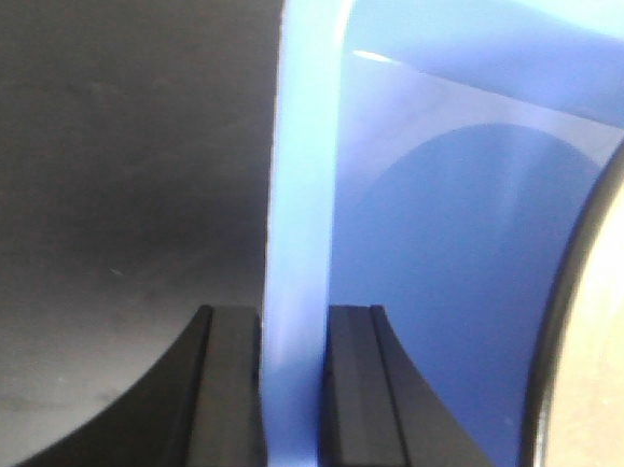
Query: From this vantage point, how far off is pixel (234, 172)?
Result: It's 31.1 centimetres away.
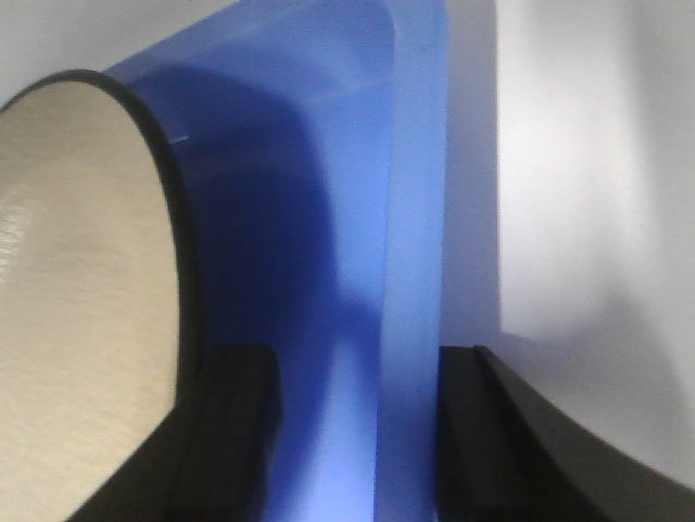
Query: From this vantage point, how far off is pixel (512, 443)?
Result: It's 8.4 centimetres away.
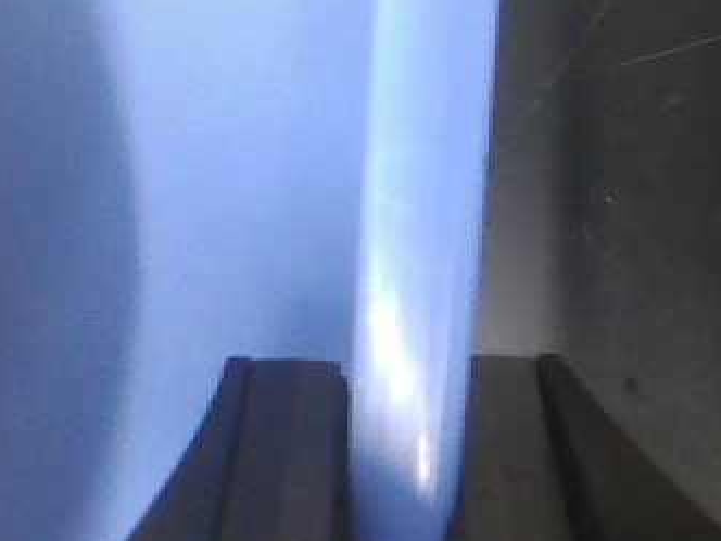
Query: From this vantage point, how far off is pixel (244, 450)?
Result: It's 9.3 centimetres away.
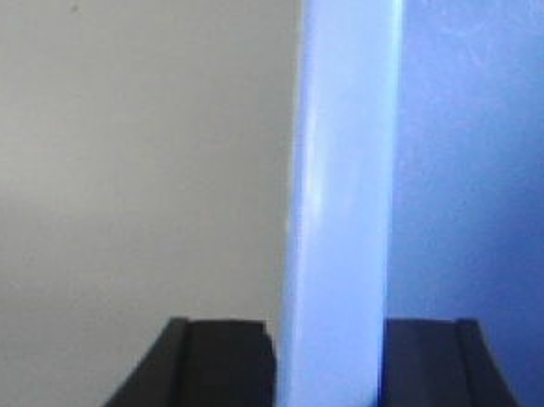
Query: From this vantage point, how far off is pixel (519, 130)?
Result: It's 19.1 centimetres away.
